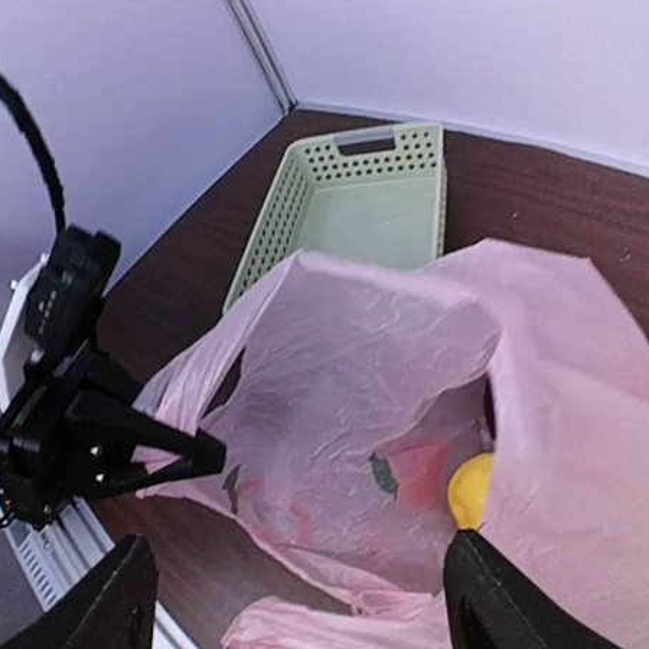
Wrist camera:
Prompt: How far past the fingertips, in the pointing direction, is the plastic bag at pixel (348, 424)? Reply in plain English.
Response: 194 mm ahead.

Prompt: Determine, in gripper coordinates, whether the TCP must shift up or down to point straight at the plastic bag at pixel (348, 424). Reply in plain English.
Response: Move down.

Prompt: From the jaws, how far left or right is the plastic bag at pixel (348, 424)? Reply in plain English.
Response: Looks like 34 mm to the right.

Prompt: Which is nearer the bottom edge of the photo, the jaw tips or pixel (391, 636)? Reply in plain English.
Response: Pixel (391, 636) is nearer the bottom of the photo than the jaw tips.

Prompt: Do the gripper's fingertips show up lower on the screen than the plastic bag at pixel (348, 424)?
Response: Yes.

